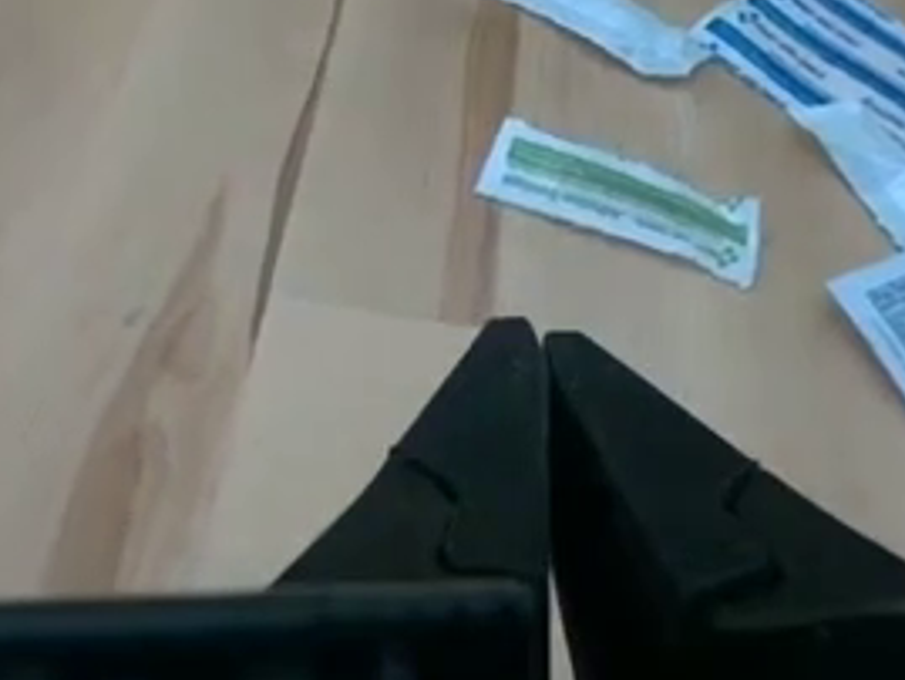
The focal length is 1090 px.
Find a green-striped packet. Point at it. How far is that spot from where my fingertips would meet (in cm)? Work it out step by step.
Where the fingertips would meet: at (554, 375), depth ≈ 11.0 cm
Green-striped packet: at (553, 176), depth ≈ 23.8 cm
Forward = object depth - fingertip depth = 23.8 - 11.0 = 12.8 cm
Right of the fingertips ≈ 1.2 cm
Down from the fingertips ≈ -2.1 cm
Total distance = √(forward² + right² + down²) = √(12.8² + 1.2² + (-2.1)²) = 13.0 cm
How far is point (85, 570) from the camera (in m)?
0.170
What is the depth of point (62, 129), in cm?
23.0
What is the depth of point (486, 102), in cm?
25.2
